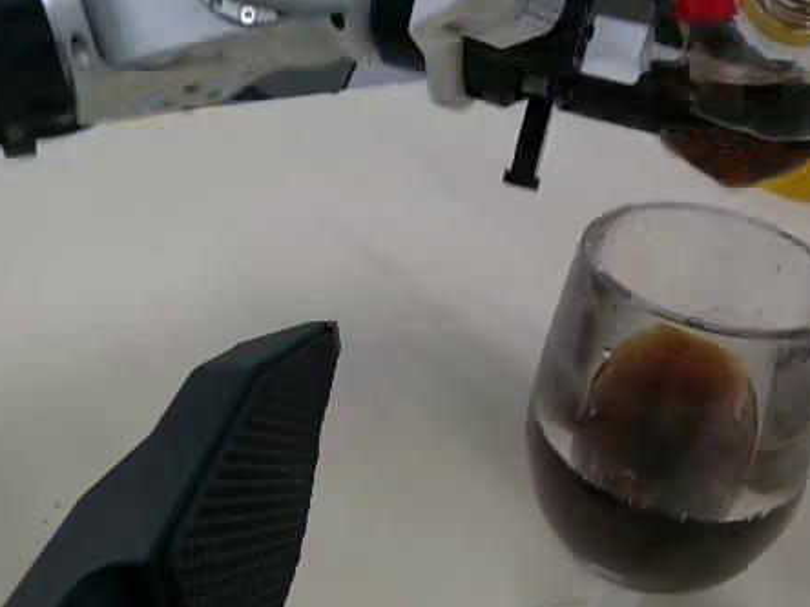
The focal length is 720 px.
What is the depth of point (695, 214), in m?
0.18
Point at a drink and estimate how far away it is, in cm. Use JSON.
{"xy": [654, 514], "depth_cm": 15.9}
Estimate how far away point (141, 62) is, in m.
0.24
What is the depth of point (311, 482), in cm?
9.0
